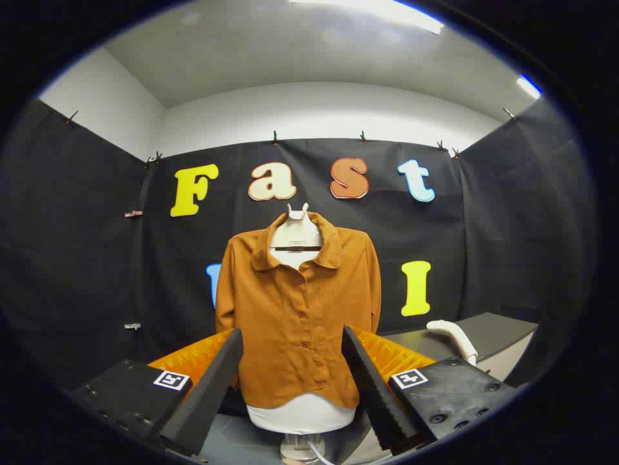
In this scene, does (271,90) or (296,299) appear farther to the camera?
(271,90)

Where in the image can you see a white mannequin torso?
[302, 414]

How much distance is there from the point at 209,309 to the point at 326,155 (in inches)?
43.37

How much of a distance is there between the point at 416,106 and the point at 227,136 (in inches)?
62.10

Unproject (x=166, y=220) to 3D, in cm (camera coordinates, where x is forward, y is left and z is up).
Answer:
(92.4, 74.1, 8.0)

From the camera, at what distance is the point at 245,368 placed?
420 millimetres

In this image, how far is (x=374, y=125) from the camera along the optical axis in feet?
4.08

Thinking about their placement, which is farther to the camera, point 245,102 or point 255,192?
point 245,102

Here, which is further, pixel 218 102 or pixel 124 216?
pixel 218 102

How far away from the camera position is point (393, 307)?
95.7 cm

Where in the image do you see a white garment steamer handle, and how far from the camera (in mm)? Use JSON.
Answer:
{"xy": [455, 338], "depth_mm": 416}

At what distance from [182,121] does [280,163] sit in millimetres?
1047

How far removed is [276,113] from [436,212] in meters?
1.26

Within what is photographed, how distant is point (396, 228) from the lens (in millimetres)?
1046

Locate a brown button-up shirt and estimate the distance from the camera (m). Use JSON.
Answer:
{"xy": [296, 310], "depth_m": 0.478}

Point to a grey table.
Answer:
[495, 332]

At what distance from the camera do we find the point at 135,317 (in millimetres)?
685

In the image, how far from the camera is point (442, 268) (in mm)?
1014

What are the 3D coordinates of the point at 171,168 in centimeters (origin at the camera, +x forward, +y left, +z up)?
(98.9, 78.8, 44.2)

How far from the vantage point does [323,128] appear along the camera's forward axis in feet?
3.97

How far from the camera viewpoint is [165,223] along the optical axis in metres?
0.92
